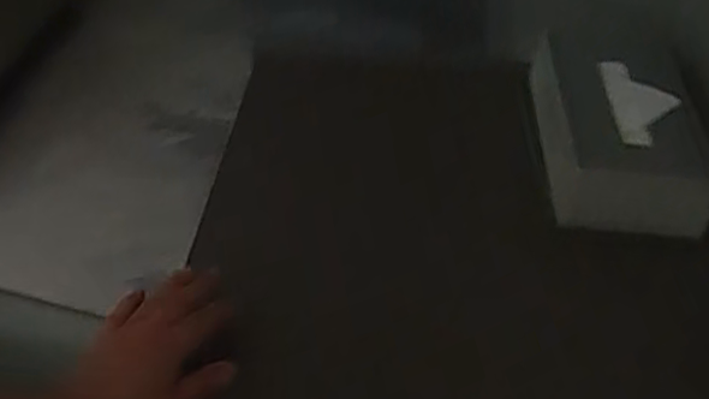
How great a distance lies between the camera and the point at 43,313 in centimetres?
68.8

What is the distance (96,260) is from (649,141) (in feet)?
4.340

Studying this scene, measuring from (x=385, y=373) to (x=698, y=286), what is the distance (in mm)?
262

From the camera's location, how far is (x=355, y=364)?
1.779 ft

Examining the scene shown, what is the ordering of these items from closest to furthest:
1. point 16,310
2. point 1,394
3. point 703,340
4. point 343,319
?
point 1,394, point 343,319, point 703,340, point 16,310

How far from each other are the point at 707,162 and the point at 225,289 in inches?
15.60

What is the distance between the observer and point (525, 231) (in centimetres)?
63.6

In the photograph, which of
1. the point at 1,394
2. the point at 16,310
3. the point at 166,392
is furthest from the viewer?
the point at 16,310

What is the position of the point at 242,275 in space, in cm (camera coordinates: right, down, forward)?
(-7.3, 5.0, 51.4)

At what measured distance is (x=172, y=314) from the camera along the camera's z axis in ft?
1.704

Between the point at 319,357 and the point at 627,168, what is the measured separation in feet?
0.976

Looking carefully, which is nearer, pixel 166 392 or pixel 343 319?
pixel 166 392

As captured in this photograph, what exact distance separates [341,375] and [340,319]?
0.130 ft

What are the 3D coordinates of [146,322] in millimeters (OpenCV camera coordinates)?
(-135, 80, 514)

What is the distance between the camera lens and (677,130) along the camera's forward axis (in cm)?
64.6

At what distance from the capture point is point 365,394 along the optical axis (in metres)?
0.550

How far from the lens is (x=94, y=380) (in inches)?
18.58

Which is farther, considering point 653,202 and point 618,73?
point 618,73

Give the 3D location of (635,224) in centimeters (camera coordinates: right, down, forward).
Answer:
(22.5, 2.0, 63.2)

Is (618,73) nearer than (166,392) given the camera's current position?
No

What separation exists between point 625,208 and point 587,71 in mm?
138

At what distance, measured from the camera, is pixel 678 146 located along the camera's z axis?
0.639 meters

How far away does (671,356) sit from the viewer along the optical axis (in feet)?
2.017
